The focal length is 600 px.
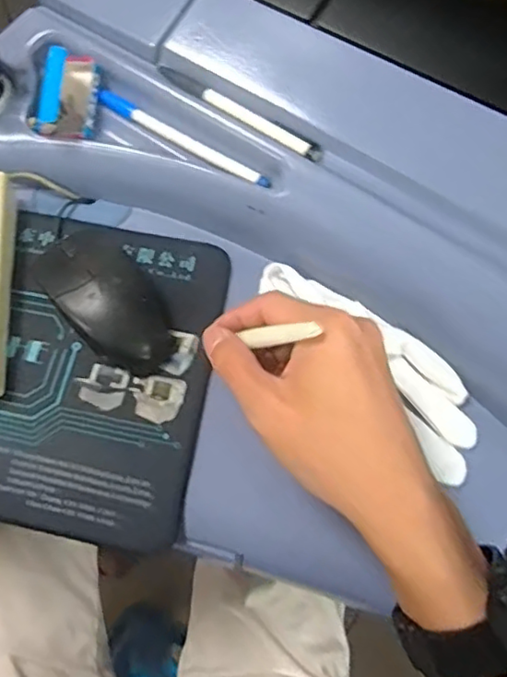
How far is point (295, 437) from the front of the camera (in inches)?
11.83

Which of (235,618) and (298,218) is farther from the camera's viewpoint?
(235,618)

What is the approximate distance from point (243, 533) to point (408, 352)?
150mm

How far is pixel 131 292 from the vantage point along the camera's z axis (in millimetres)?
377

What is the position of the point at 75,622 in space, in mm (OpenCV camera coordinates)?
(-161, 244, 565)

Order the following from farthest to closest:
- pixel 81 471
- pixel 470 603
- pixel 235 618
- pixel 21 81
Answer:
pixel 235 618
pixel 21 81
pixel 81 471
pixel 470 603

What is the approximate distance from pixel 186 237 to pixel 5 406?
0.554ft

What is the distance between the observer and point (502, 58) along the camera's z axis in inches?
15.13

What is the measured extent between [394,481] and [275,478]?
102 mm

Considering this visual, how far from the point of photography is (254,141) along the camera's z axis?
0.392 m

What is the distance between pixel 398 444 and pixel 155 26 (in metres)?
0.324

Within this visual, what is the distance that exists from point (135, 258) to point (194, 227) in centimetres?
5.0

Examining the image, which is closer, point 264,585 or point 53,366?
point 53,366

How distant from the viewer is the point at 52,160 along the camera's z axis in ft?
1.413

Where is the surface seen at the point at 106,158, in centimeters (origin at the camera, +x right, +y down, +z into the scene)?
(-11.2, -13.7, 42.7)

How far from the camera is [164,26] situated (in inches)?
15.79

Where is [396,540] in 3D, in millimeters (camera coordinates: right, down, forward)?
(59, 84, 288)

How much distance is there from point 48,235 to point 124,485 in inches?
7.28

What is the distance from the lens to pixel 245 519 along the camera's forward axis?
0.375 metres

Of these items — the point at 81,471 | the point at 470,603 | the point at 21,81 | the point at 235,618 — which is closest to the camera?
the point at 470,603

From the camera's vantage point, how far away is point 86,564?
1.985 ft

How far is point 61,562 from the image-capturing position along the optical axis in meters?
0.562

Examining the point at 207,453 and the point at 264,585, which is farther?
the point at 264,585
